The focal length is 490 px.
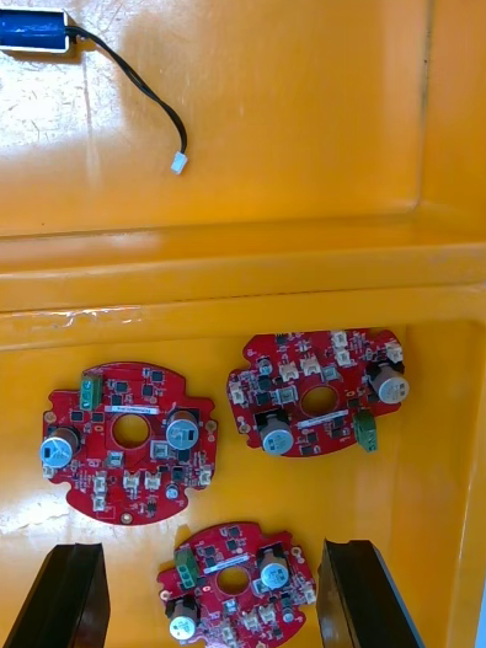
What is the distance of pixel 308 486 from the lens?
0.280 meters

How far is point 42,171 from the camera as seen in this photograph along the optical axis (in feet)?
0.711

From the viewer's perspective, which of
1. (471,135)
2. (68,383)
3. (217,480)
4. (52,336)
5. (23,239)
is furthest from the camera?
(217,480)

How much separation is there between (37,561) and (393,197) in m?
0.285

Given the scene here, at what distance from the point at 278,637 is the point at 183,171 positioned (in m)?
0.279

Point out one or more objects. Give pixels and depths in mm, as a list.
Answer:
- smallest-looking board (234, 588): 291 mm

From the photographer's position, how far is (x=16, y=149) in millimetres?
213

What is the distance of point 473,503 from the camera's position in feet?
0.702

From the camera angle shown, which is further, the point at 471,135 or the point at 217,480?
the point at 217,480

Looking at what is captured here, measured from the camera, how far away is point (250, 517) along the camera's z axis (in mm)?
283

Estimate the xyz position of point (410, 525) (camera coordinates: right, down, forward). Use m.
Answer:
(0.093, 0.113, 0.272)

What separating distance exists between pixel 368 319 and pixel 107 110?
0.145 m

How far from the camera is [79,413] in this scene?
0.246 m

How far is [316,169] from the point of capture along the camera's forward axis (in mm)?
229

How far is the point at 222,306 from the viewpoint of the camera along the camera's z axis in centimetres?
17.8

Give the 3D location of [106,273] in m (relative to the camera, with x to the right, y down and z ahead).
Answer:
(-0.049, -0.018, 0.171)

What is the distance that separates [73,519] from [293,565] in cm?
13.2

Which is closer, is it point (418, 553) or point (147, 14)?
point (147, 14)
